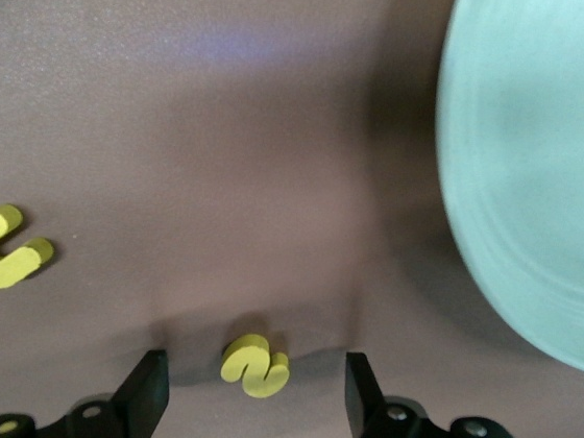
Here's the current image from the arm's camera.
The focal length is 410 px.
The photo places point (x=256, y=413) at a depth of 6.5in.
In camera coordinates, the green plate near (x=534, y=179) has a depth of 5.3in.
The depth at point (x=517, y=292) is 5.3in.
